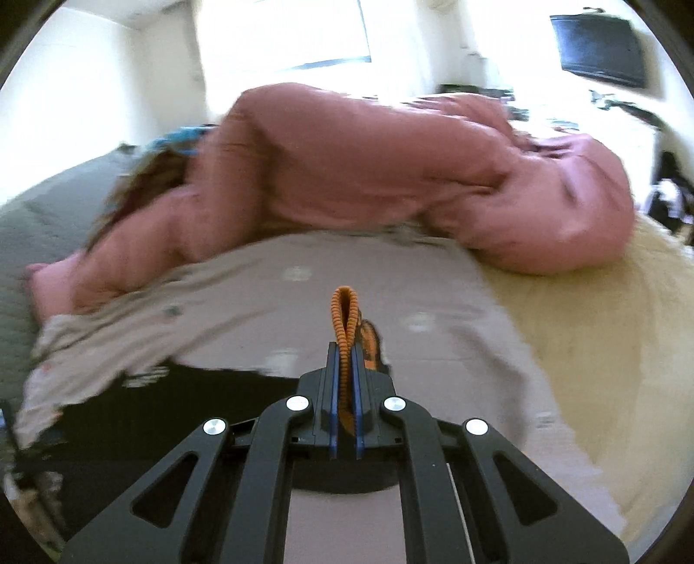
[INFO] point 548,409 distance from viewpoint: 20 cm
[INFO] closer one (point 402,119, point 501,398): point 501,398
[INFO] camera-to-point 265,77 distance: 204 cm
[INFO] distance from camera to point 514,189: 33 cm
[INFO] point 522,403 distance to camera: 21 cm
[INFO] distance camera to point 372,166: 39 cm
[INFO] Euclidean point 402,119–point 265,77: 272 cm
